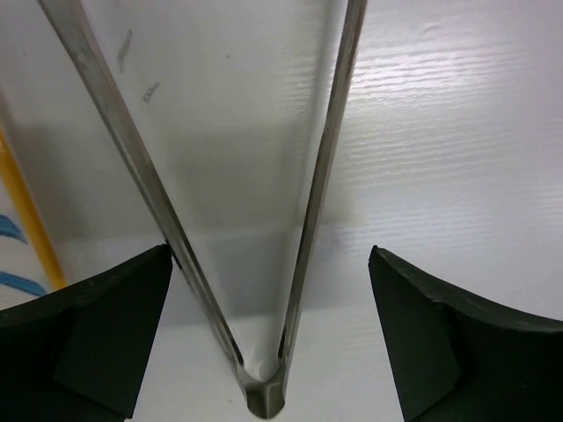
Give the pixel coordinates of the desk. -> [440, 132]
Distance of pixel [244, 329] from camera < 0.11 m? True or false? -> False.
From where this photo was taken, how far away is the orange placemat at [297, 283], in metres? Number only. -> Not found.
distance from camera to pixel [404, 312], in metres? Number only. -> 0.109
